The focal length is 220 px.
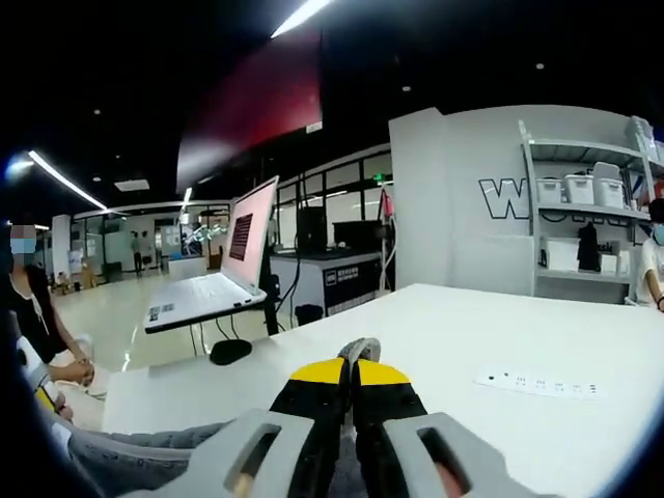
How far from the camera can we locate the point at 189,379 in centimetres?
34.1

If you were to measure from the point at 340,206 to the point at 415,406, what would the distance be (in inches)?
175.17

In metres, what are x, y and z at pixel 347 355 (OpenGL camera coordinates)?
(0.001, -0.053, -0.111)

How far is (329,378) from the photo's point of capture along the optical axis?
0.086 m

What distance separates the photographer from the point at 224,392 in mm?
332

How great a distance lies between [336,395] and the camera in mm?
74

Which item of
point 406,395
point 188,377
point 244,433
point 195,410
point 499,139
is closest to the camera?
point 244,433

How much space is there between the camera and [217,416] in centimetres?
25.7

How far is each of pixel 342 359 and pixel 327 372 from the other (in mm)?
16

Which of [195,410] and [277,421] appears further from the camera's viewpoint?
[195,410]

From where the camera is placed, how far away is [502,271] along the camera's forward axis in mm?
921

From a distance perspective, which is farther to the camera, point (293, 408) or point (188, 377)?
point (188, 377)

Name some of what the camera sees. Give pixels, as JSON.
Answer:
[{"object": "black mouse", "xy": [230, 351]}, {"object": "white power strip", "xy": [534, 387]}, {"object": "table", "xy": [468, 332]}, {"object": "grey towel", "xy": [360, 349]}, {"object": "open laptop", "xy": [224, 279]}]

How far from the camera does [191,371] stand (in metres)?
0.371

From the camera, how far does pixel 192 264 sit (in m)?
2.963

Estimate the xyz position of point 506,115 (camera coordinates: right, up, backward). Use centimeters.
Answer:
(93.1, 82.5, -79.1)

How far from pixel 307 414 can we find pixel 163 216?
6.162 meters

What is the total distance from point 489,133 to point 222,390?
1.555 metres
